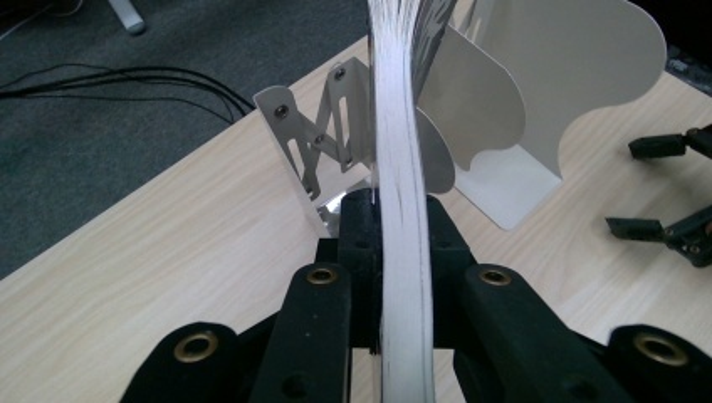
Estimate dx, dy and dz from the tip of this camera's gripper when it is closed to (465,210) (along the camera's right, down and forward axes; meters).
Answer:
(0.100, 0.003, 0.248)

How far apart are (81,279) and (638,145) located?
22.14 inches

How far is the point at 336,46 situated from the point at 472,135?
1.246 meters

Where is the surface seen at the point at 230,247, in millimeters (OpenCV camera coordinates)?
(-121, 46, 357)

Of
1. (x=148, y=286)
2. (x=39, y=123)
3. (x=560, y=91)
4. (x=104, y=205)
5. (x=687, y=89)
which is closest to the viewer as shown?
(x=560, y=91)

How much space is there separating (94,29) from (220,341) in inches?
77.48

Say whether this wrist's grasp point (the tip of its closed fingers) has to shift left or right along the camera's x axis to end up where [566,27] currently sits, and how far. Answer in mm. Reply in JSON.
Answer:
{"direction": "right", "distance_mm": 146}

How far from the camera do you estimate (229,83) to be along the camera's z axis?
53.37 inches

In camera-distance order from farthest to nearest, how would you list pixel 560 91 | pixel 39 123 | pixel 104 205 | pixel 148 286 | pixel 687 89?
pixel 39 123
pixel 104 205
pixel 687 89
pixel 148 286
pixel 560 91

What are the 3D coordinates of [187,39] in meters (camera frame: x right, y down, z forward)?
(-0.681, -0.657, 1.472)

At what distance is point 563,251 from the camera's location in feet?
1.108

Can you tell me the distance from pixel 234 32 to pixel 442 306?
5.396 ft

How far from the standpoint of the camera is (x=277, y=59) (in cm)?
139.8

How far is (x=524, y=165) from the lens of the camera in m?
0.372

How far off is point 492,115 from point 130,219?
36.3 cm

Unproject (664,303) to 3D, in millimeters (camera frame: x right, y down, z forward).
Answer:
(269, 89, 314)

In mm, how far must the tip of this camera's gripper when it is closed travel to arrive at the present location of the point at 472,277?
42

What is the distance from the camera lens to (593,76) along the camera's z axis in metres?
0.274

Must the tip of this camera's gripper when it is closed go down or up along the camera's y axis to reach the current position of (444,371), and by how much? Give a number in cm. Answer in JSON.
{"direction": "down", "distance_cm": 13.5}

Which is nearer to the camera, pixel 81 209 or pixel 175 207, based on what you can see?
pixel 175 207

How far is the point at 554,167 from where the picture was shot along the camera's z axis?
1.185 ft

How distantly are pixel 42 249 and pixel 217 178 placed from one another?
1081mm

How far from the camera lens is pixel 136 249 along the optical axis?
14.22 inches

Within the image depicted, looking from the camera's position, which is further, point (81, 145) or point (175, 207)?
point (81, 145)

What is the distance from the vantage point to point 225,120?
1.282 meters

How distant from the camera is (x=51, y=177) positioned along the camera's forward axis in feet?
3.971
